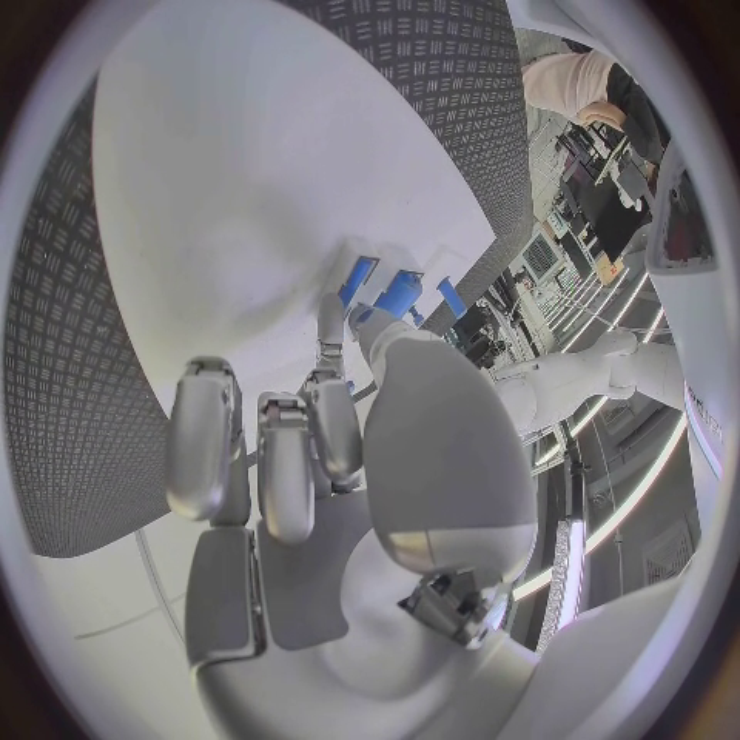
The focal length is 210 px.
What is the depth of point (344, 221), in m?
0.101
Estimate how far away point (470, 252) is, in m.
0.245
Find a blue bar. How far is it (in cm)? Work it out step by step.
Pixel: (404, 292)
Endpoints: (390, 285), (413, 302)
Span in the image = sqrt((413 - 390)^2 + (302 - 285)^2) = 29 px
Real span ≈ 2.1 cm
Depth = focal length * real span / span in the image = 210 * 2.1 / 29 = 15.2 cm
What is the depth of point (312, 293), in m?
0.130
